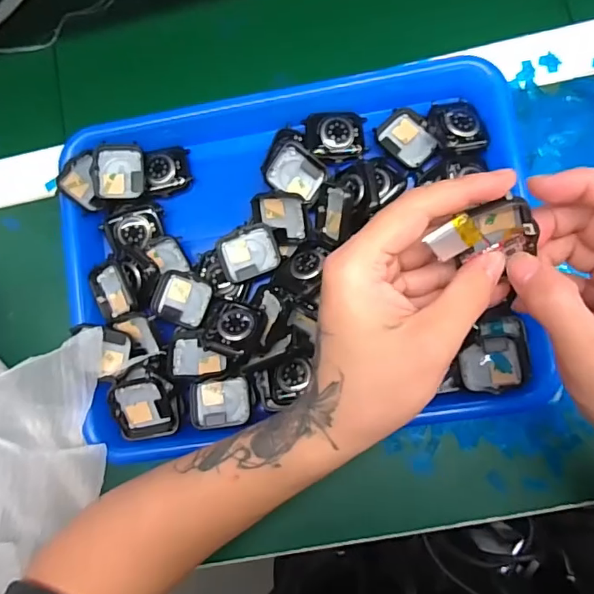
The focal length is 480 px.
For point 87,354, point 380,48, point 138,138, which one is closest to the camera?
point 87,354

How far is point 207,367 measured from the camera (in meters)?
0.34

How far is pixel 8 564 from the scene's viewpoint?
1.072ft

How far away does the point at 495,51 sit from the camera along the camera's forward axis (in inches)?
14.77

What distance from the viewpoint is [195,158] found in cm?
38.1

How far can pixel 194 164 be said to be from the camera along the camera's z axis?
0.38m

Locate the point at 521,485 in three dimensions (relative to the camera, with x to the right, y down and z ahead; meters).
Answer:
(0.158, 0.132, 0.339)

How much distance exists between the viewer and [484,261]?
230 millimetres

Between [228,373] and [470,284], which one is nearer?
[470,284]

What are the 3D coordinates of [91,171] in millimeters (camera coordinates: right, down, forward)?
(-154, -94, 361)

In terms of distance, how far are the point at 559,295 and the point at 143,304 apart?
26.5cm

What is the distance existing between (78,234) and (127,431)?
5.87 inches

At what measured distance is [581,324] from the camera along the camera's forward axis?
20.9 cm

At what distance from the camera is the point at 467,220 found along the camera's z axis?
8.29 inches

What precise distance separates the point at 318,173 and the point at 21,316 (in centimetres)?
26.1

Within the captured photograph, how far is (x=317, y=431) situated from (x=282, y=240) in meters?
0.17

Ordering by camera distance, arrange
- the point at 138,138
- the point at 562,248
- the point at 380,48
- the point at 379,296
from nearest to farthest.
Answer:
the point at 379,296 < the point at 562,248 < the point at 138,138 < the point at 380,48

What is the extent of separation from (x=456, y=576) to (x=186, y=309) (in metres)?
0.30

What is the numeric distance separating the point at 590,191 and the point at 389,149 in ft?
0.55

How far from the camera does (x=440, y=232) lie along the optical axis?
212 mm

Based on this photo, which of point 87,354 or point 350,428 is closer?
point 350,428

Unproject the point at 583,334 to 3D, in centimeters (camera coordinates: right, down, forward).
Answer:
(12.4, 1.6, 20.9)

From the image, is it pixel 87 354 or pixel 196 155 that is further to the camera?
pixel 196 155
